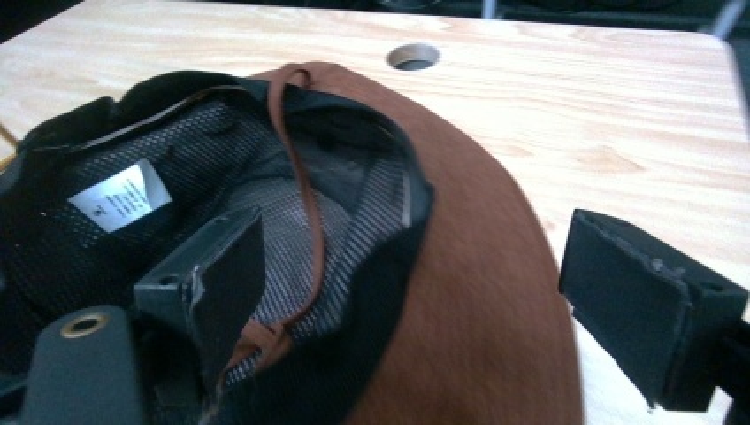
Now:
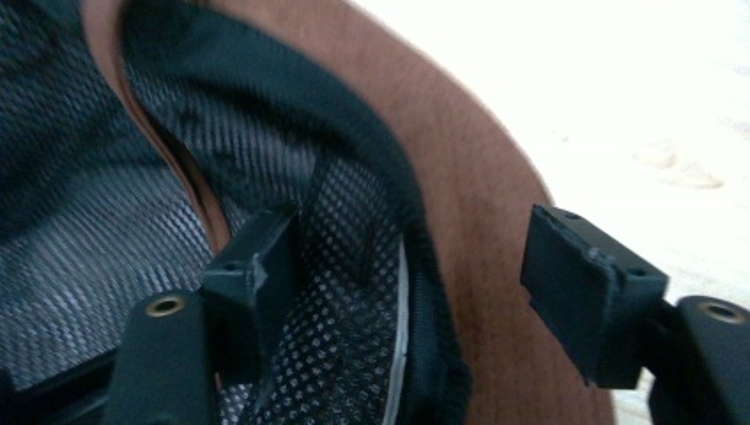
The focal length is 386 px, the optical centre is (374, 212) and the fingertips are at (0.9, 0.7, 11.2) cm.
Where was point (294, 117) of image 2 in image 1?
[351, 144]
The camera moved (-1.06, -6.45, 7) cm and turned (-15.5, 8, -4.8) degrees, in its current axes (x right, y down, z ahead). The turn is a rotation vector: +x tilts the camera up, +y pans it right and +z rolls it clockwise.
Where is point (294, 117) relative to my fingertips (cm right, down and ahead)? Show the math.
Same point in image 1: (351, 144)
Lens distortion: small
With the camera's turn undone = (351, 144) rotated by (15.5, -8, 4.8) degrees = (302, 21)
Shift in y = 21 - 117 = -96 px
Pixels from centre = 21 - 212 = -191 px
Depth = (focal length * move down - pixels from centre * move ahead) / shift = (386 * (-6.45) - (-191) * 7) / (-96) = (-2489.7 - (-1337)) / (-96) = -1152.7 / (-96) = 12.0 cm
Right of the camera = (x - centre x) * depth / focal length = (294 - 374) * 12.0 / 386 = -2.5 cm
Down from the camera = (y - centre y) * depth / focal length = (117 - 212) * 12.0 / 386 = -3.0 cm
From the fingertips = (right, down, depth) - fingertips = (-2.5, -3.0, 12.0) - (0.9, 0.7, 11.2) = (-3.4, -3.7, 0.8) cm
Would closing now pinch that exact spot? no
